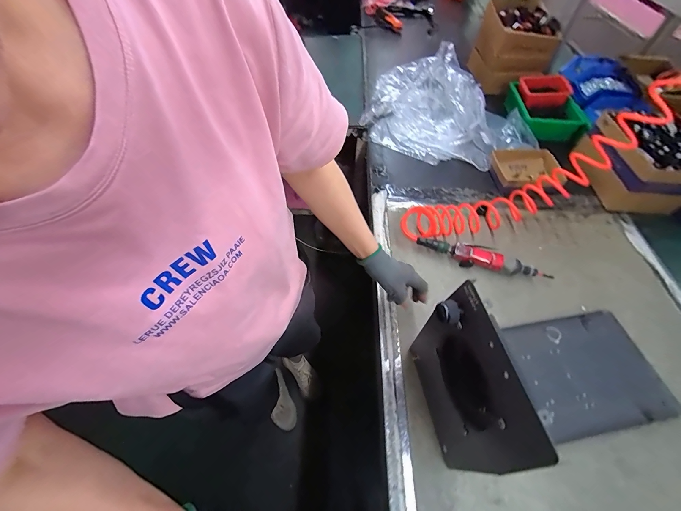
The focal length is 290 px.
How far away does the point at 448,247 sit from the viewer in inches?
26.56

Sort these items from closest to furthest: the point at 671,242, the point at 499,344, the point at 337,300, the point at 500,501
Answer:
the point at 499,344 → the point at 500,501 → the point at 671,242 → the point at 337,300

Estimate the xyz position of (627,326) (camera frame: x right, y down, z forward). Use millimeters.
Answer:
(585, 145, 591)

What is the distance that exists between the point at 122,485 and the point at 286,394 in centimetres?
88.5

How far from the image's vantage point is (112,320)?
198mm

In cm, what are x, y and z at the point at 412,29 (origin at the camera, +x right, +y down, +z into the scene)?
(36.6, -114.0, 146.6)

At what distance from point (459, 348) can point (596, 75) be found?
114.6 centimetres

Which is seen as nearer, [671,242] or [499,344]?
[499,344]

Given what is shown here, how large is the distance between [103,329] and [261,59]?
223 mm

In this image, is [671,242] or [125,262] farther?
[671,242]

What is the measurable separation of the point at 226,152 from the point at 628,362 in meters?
0.769

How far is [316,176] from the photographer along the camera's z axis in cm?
43.8

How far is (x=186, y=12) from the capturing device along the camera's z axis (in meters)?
0.176

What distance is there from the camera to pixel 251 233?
265 mm

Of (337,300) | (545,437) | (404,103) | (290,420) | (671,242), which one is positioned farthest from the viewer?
(337,300)

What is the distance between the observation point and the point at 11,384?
6.78 inches

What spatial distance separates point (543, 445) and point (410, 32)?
1.779 metres

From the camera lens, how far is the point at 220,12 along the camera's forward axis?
18.6 centimetres

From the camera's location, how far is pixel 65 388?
0.202 m

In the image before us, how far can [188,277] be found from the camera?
232 millimetres

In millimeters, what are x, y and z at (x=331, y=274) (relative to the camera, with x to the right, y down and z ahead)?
(-42, 90, 1396)

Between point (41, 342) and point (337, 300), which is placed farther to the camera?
point (337, 300)

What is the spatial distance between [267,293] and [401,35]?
5.340ft
